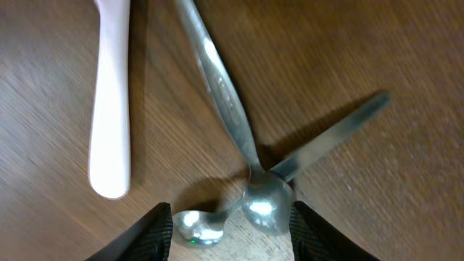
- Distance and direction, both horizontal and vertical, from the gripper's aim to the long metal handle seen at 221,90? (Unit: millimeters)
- left 4 mm; up 41 mm
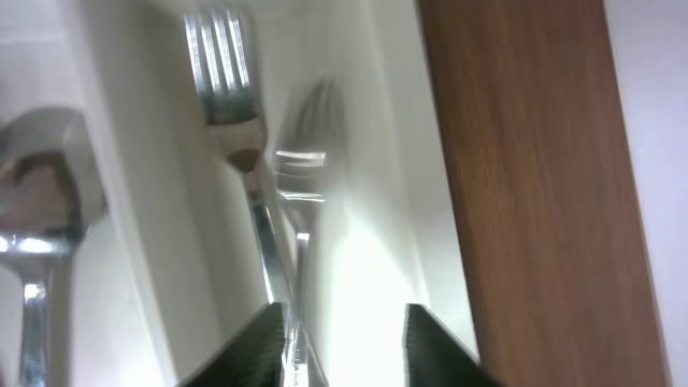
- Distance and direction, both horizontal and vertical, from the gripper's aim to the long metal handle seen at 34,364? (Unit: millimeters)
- left 124 mm; down 51 mm
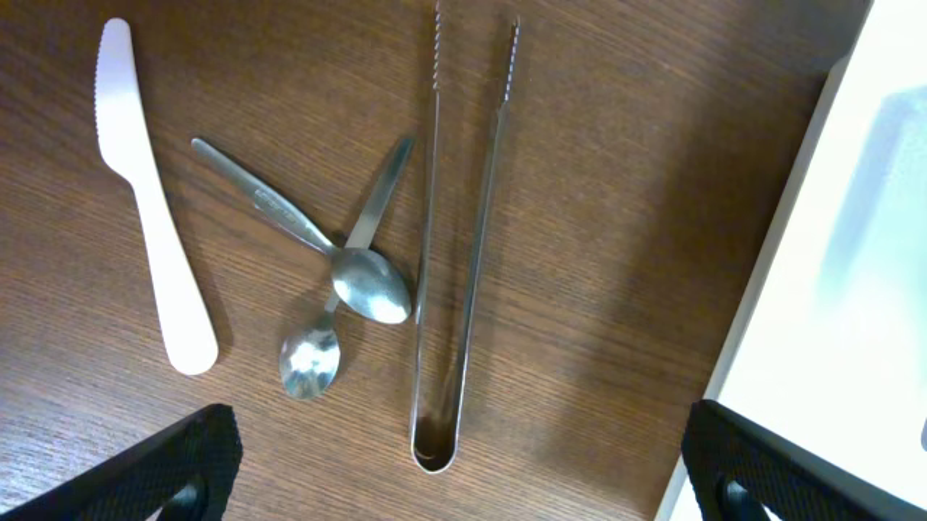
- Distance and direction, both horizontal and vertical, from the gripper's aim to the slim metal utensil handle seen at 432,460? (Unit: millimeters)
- left 15 mm; down 118 mm
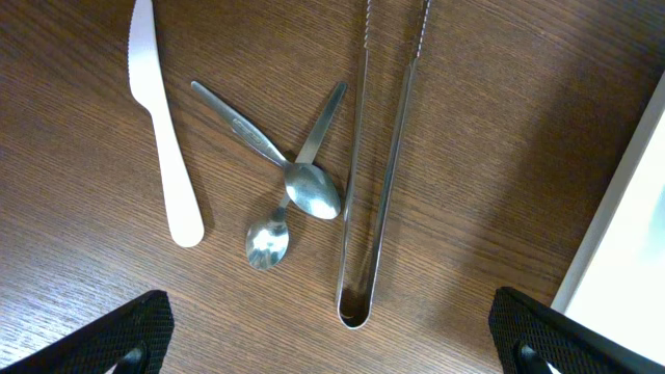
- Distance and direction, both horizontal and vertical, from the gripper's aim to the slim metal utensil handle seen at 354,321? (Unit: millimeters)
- right 15 mm; down 111 mm
